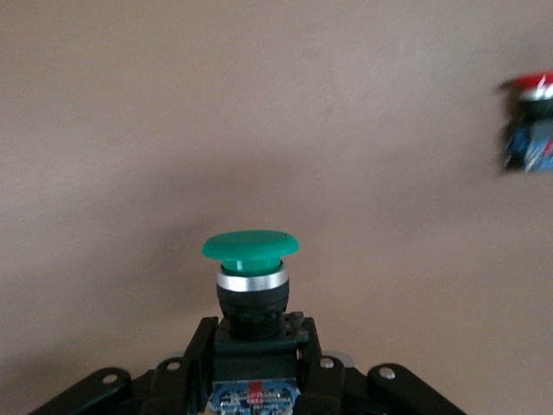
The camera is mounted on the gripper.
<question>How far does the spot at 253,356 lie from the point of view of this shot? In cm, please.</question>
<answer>That's 12.7 cm.</answer>
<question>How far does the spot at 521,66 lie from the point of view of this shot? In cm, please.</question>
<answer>That's 28.4 cm.</answer>
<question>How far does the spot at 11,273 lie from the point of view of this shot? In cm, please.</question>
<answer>That's 31.4 cm.</answer>
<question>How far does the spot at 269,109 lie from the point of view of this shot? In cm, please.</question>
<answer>That's 28.8 cm.</answer>
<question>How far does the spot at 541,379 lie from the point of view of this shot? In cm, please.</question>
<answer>That's 35.3 cm.</answer>
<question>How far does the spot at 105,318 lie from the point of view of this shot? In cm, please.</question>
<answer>That's 32.7 cm.</answer>
